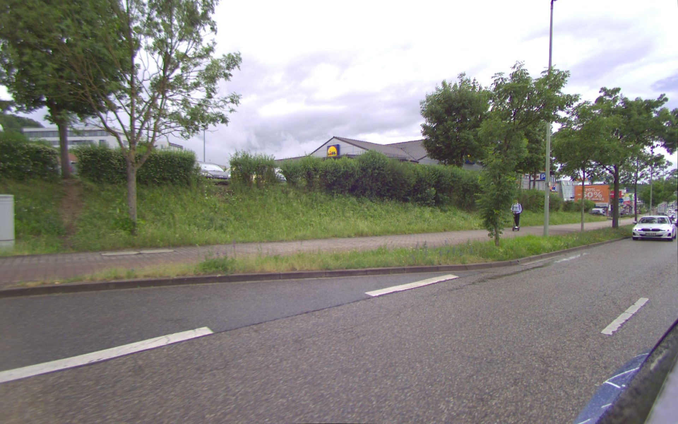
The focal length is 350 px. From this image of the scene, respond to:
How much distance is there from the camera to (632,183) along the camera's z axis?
31307 mm

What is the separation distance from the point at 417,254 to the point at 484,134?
16.9ft

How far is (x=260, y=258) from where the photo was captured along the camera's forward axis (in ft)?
25.0

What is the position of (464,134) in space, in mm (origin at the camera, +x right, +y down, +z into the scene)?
(11428, -6196, 30833)

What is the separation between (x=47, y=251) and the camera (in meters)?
8.77

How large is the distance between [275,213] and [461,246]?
828cm

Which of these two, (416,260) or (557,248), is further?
(557,248)

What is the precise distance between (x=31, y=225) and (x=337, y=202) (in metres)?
12.5

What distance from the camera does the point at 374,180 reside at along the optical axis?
2175cm

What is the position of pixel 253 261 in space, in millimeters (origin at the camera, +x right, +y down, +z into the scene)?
(-1716, 1079, 7402)

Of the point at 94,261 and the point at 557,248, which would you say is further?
the point at 557,248

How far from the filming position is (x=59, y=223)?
10.6 meters

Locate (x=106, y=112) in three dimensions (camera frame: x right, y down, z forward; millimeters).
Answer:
(-6373, -2554, 9801)

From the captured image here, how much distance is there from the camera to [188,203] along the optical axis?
14.1 meters

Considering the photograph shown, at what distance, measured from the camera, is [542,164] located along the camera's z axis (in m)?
44.7

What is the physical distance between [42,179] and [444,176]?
72.9 feet

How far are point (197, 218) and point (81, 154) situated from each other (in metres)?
4.40

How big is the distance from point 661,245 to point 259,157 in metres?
19.3

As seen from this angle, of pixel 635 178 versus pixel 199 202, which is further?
pixel 635 178

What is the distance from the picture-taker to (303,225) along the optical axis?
1565 centimetres

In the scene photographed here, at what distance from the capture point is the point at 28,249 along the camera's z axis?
8.53 m

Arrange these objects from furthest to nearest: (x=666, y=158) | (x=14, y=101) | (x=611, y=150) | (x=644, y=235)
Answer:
(x=666, y=158) > (x=644, y=235) > (x=611, y=150) > (x=14, y=101)

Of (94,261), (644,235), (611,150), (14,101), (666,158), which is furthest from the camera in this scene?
(666,158)
